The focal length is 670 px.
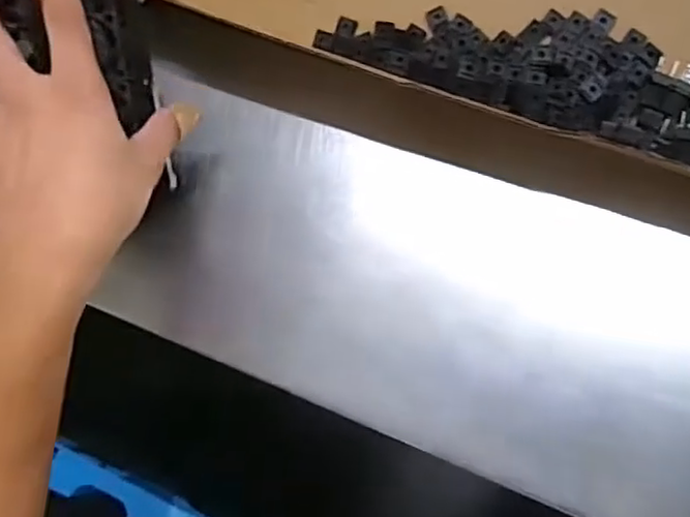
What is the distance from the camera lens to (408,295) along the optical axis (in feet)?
1.408

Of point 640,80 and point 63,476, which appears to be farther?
point 63,476

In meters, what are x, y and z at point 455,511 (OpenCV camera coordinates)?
(0.104, 0.231, 0.613)

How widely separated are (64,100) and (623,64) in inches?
12.53

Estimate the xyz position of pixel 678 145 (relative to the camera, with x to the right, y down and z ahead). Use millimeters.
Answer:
(202, -69, 379)

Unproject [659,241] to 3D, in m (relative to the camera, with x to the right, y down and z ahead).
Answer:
(0.197, -0.011, 0.396)

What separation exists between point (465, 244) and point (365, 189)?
0.246 feet

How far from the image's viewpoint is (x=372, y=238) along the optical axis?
0.442 m

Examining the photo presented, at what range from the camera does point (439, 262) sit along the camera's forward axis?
0.427 meters

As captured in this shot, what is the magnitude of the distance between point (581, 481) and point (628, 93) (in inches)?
9.42

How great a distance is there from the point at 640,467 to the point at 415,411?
0.137 meters

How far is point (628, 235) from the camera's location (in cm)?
40.1

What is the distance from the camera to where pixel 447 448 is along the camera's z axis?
0.404m

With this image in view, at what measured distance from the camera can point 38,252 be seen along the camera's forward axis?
1.119 ft

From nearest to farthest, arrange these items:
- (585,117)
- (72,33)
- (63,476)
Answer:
(72,33) → (585,117) → (63,476)

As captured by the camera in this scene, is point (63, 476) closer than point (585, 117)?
No

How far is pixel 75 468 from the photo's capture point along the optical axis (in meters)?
0.628

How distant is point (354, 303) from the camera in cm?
43.9

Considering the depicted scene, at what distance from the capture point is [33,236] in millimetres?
341

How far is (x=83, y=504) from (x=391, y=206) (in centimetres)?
58.7

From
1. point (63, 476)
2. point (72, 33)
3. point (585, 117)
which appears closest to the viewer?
point (72, 33)

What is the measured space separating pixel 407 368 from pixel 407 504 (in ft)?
0.895

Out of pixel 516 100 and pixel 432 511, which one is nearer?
pixel 516 100
